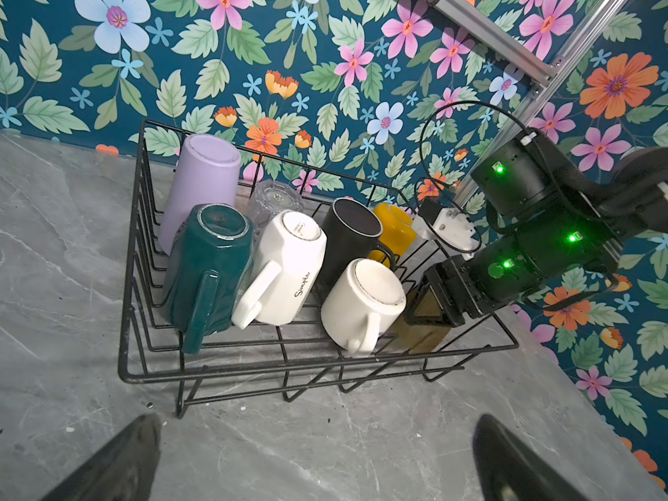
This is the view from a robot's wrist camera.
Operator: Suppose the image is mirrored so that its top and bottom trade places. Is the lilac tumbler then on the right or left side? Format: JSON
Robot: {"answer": "left"}
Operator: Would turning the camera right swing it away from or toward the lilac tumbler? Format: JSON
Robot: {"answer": "away from"}
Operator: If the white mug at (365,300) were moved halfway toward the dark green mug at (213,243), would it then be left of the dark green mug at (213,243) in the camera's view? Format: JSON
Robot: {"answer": "no"}
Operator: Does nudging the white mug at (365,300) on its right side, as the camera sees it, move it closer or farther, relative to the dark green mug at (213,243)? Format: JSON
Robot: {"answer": "closer"}
